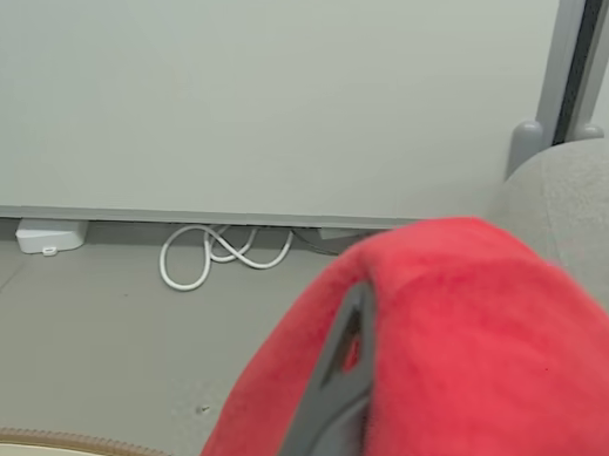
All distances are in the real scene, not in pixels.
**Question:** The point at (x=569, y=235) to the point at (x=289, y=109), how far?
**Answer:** About 476 mm apart.

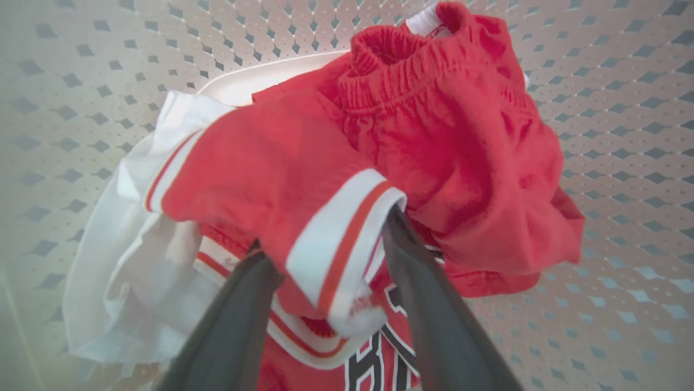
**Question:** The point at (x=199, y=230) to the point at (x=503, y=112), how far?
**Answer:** About 135 mm apart.

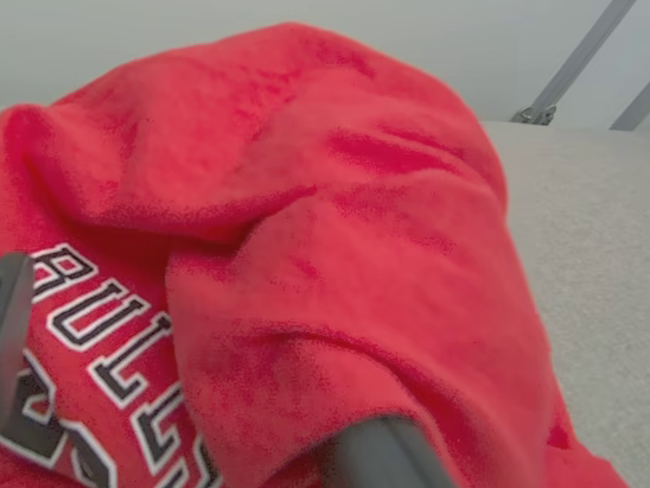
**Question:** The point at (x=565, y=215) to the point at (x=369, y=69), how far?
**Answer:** About 347 mm apart.

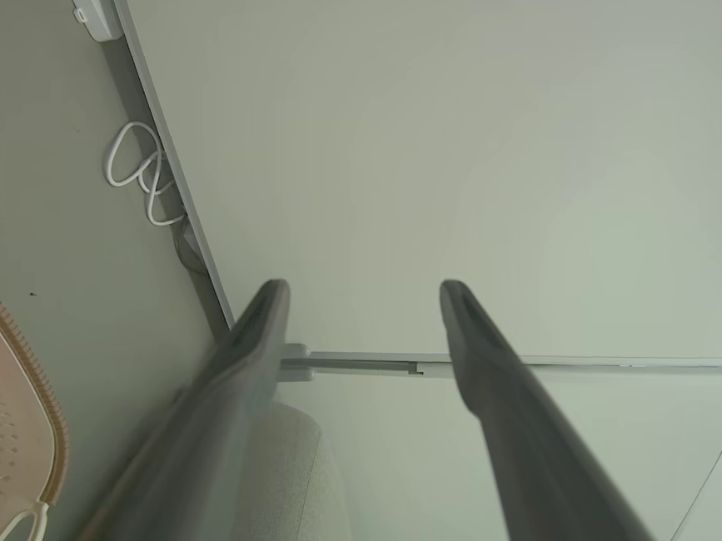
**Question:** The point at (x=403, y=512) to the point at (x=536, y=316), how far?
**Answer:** About 854 mm apart.

